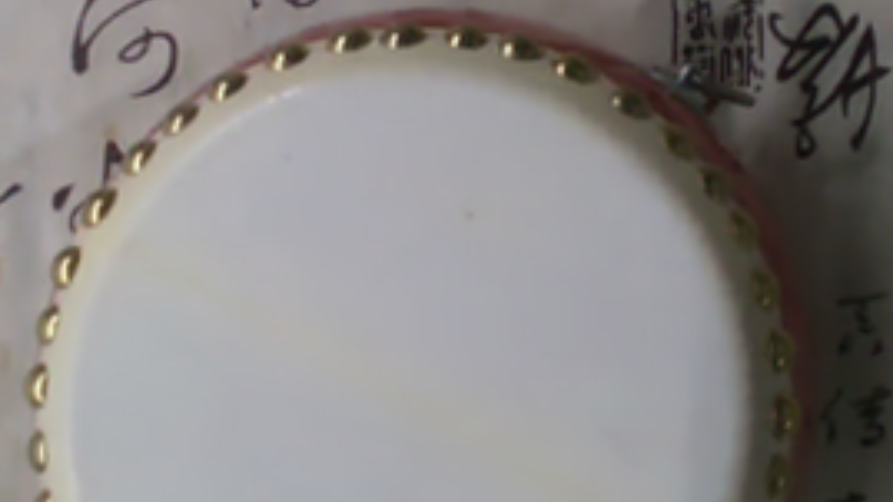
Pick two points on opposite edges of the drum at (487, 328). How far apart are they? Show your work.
Physical size ≈ 16.1 cm
Endpoints: (34, 369), (784, 302)
Size in the image = √((784 − 34)² + (369 − 302)²) = 753 px
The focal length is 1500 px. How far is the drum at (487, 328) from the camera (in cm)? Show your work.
Depth = focal length × physical size / size in the image = 1500 × 16.1 / 753 = 32.1 cm
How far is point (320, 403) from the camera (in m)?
0.311
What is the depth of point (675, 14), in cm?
41.6
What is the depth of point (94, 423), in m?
0.317
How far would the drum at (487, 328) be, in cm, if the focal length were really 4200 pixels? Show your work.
Depth = focal length × physical size / size in the image = 4200 × 16.1 / 753 = 89.8 cm
